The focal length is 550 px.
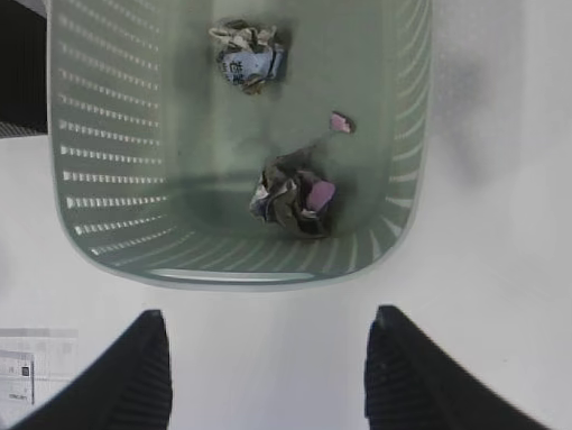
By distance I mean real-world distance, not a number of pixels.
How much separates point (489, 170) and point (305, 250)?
10.2 centimetres

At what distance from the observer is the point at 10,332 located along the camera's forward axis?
33.6 cm

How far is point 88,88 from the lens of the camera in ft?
0.83

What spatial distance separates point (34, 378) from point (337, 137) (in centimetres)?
21.9

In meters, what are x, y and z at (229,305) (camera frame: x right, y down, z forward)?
(-0.032, 0.051, 0.307)

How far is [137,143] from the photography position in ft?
0.95

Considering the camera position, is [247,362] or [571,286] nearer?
[571,286]

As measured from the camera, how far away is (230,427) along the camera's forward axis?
30.6 centimetres

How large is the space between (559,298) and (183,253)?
18.4cm

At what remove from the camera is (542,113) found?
27.9 cm

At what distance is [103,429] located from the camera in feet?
0.25

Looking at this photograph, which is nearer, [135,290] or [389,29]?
[389,29]

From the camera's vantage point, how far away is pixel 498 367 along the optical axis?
28.0 centimetres

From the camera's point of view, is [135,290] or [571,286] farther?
[135,290]

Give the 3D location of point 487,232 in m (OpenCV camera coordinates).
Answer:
(0.101, 0.009, 0.282)

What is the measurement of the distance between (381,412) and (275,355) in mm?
199

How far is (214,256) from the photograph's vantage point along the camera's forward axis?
26.5 centimetres
